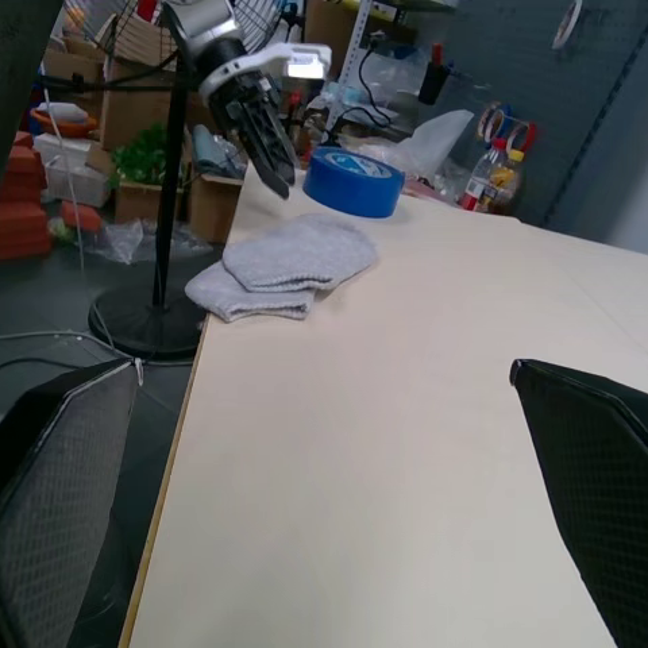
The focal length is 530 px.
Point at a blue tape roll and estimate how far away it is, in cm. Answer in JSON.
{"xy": [351, 182], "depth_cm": 58.6}
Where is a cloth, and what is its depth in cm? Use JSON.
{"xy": [213, 289], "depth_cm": 37.3}
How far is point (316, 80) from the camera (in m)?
0.476
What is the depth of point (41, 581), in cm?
6.2
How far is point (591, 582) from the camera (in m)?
0.076
